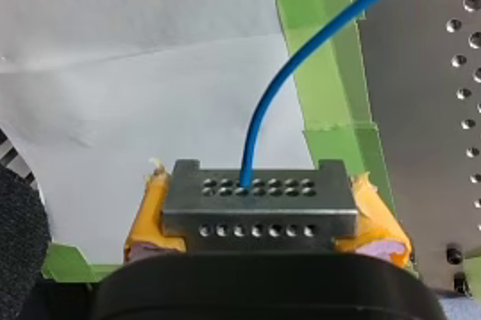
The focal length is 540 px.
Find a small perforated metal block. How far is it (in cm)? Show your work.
Position in the image: (286, 215)
Endpoints: (163, 205), (354, 205)
Size in the image = 354 - 163 = 191 px
Real size: about 4.2 cm
Distance = focal length * real size / size in the image = 540 * 4.2 / 191 = 11.9 cm
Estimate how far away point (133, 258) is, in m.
0.114
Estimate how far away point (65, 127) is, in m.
0.405
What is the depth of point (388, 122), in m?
0.305
